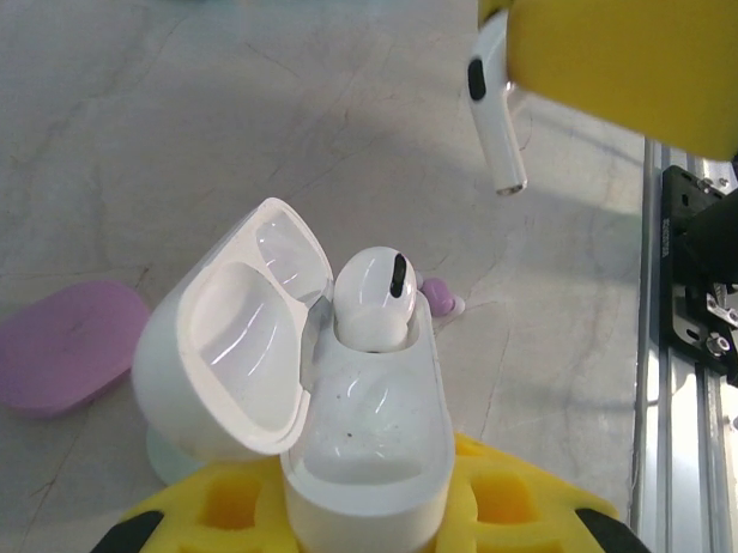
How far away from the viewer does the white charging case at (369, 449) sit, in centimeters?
5.7 cm
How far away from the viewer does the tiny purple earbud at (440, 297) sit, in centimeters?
26.1 cm
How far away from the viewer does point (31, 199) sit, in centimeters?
22.1 cm
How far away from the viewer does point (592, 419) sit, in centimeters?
27.0 cm
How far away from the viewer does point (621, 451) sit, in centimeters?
26.5 cm
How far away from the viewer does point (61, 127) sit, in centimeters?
24.6 cm
